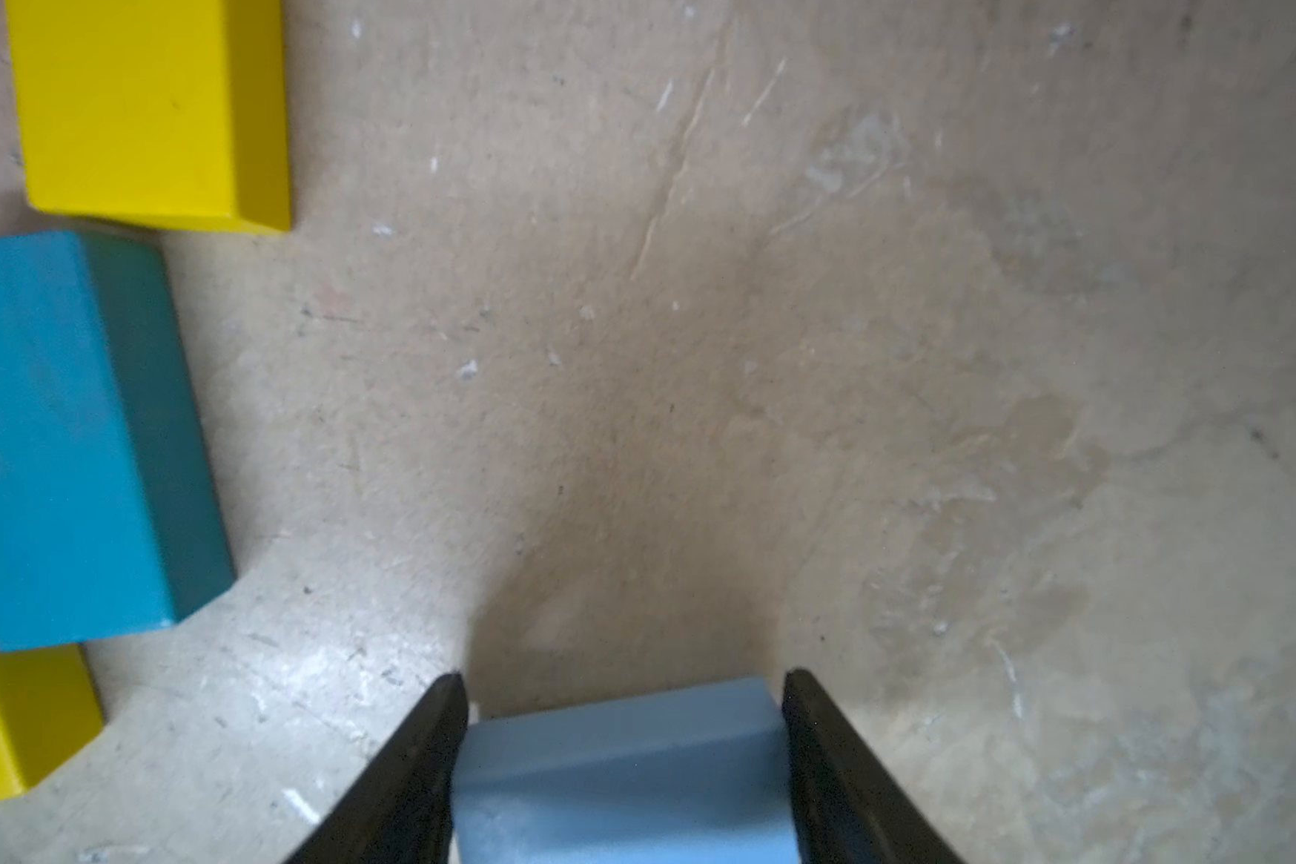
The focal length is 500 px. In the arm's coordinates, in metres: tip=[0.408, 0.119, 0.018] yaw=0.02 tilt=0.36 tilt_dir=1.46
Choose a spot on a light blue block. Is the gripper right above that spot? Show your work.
Light blue block: at (622, 776)
Going straight down, the gripper lands at: (619, 703)
Offset right in the picture ≈ 0.000 m
Offset up in the picture ≈ -0.005 m
Picture right, in the arm's axes = (cos(yaw), sin(yaw)) = (cos(0.02), sin(0.02)) = (1.000, 0.020)
Picture up, in the arm's axes = (-sin(yaw), cos(yaw)) = (-0.020, 1.000)
Move = offset right · picture right + offset up · picture up = 0.000 · (1.000, 0.020) + (-0.005) · (-0.020, 1.000) = (0.000, -0.005) m
Target = tip + move = (0.408, 0.119) + (0.000, -0.005) = (0.408, 0.114) m
Distance to move = √(0.000² + (-0.005)²) = 0.005 m
Lined up (within 0.02 m)? 0.005 < 0.02, so yes
